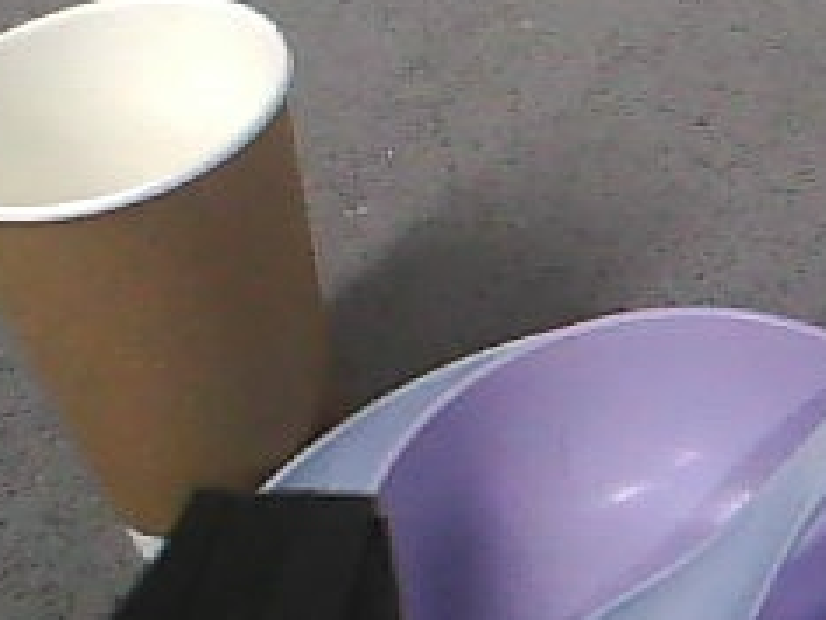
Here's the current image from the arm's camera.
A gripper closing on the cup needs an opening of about 7.6 cm.
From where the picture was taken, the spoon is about 38.5 cm away.
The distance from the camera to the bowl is 42.4 cm.
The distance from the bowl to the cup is 12.3 cm.
